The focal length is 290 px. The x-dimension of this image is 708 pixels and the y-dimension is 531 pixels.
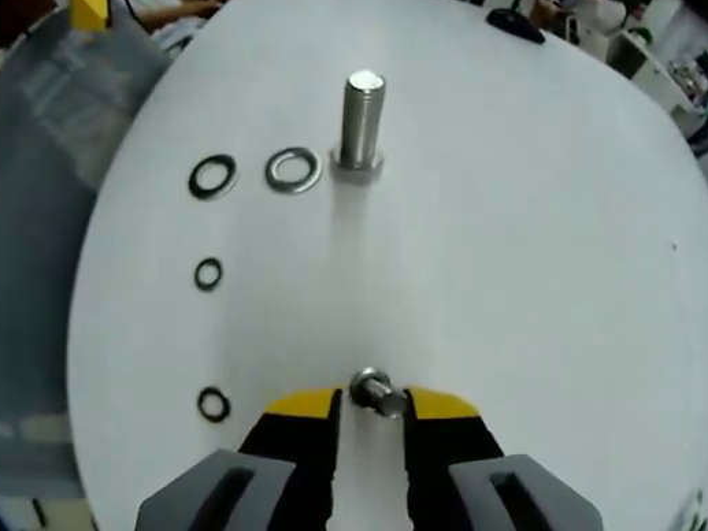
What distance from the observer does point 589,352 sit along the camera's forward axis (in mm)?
142

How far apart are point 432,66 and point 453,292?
224 millimetres

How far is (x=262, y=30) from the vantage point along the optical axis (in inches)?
9.67

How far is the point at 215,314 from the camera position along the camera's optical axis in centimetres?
14.1

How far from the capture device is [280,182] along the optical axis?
0.169 m

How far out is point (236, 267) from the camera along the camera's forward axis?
0.493 ft

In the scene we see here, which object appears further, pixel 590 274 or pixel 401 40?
pixel 401 40

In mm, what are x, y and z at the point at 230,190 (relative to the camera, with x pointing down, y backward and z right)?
(-46, -166, -77)

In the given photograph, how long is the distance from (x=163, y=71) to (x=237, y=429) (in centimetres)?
36.1

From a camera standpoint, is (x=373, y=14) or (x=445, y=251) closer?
(x=445, y=251)

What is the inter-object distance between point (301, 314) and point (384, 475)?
9.4cm

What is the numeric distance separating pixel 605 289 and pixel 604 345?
4.4 cm

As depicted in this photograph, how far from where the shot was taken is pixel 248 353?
0.135 meters

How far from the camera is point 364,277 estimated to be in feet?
0.501

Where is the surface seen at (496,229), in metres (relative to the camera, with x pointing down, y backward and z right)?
(-0.023, -0.168, 0.090)

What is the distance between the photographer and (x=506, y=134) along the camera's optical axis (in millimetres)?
201

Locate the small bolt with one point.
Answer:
(380, 392)

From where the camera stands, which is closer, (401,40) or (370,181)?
(370,181)
